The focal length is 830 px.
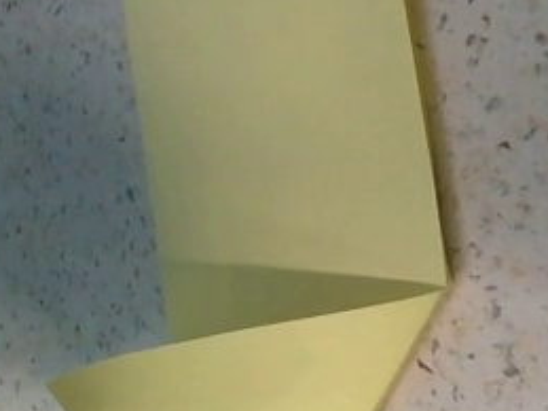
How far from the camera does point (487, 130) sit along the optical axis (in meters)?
0.15

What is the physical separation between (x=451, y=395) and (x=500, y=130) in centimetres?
5.3

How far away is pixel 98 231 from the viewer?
25.6 cm

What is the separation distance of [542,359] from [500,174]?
1.38 inches

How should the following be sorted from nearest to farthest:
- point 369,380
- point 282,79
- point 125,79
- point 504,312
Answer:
point 504,312, point 369,380, point 282,79, point 125,79

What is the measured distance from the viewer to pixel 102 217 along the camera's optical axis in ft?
0.83

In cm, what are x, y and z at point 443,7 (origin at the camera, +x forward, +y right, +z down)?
(16.1, 3.3, -3.9)

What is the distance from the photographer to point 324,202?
0.19 metres

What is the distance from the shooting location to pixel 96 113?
0.26m

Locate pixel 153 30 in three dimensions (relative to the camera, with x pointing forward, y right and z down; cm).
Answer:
(23.3, -3.1, -4.7)

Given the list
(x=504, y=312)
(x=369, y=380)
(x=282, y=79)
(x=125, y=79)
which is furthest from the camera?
(x=125, y=79)

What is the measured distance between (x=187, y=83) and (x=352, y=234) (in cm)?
6.9

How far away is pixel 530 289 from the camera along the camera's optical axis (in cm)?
14.7

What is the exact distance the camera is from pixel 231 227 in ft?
0.69

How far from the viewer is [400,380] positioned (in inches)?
6.72

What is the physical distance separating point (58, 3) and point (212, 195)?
94mm

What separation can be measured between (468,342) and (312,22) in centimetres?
7.9

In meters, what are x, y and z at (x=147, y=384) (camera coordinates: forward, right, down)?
(0.187, -0.027, 0.039)

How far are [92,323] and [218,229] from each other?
6.8 cm

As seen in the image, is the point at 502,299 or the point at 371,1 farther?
the point at 371,1

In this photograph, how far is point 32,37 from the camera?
281mm

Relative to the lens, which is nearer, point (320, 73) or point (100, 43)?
point (320, 73)

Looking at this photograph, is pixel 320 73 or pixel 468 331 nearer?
pixel 468 331
